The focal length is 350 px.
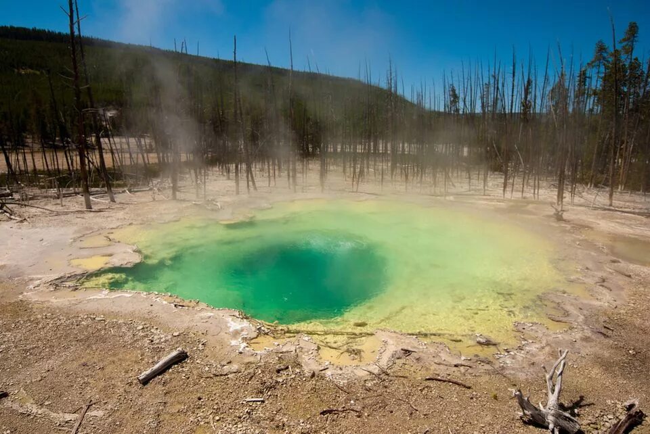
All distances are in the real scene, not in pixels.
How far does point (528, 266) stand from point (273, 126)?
10.3 metres

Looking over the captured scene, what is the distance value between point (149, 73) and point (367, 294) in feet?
40.6

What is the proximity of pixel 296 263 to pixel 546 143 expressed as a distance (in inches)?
434

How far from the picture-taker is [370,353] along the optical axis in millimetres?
3107

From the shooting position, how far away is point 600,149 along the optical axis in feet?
44.7

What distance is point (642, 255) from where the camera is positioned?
548 centimetres

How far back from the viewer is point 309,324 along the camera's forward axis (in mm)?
3842

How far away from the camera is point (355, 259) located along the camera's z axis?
20.0ft

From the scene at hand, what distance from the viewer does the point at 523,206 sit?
888cm

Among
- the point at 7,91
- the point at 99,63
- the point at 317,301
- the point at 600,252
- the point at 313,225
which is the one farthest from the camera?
the point at 99,63

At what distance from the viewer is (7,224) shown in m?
6.54

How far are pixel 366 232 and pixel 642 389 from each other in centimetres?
500

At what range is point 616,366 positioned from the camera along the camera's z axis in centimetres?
294

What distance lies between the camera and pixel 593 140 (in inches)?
559

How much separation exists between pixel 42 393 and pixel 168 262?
3.03 metres

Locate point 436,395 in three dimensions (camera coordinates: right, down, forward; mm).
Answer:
(819, 1316, 2588)

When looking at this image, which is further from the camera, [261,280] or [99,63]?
[99,63]

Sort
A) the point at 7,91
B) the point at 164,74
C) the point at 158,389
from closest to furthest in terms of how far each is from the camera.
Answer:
the point at 158,389
the point at 164,74
the point at 7,91

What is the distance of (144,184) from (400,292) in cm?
1069

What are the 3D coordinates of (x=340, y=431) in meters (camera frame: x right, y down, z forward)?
(0.10, 1.40, 2.29)

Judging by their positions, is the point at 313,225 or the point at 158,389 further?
the point at 313,225

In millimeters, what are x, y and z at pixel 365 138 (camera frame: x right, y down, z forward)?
(1581, -3045, 13594)

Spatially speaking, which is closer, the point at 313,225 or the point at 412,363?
the point at 412,363
